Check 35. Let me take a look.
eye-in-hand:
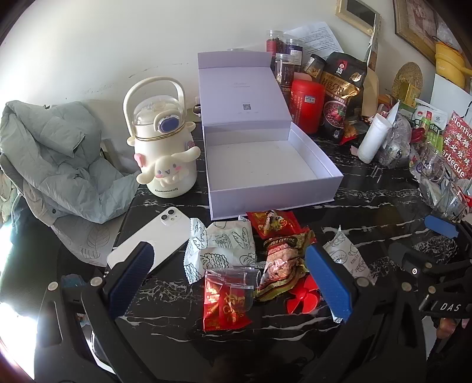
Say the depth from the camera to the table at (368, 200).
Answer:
11.6 in
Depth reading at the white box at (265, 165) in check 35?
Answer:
14.7 in
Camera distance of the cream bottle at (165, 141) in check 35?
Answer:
9.2 in
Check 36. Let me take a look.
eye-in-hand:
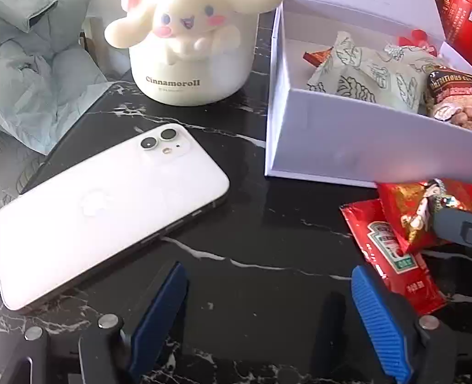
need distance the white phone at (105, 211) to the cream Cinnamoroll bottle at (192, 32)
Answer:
4.1 in
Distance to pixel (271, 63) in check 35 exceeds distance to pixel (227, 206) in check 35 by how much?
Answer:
8.0 in
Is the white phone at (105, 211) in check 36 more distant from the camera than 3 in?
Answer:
yep
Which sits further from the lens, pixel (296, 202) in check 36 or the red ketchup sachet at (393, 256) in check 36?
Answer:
pixel (296, 202) in check 36
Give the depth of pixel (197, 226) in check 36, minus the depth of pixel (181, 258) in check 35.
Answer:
-3.3 in
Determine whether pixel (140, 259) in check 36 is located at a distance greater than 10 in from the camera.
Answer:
nope
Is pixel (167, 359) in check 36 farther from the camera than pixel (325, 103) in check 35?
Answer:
nope
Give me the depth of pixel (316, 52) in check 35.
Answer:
17.9 in
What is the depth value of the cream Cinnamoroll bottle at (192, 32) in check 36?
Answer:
5.2 in
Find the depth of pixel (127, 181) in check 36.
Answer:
5.9 in
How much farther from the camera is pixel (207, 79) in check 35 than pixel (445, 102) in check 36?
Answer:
10.9 in
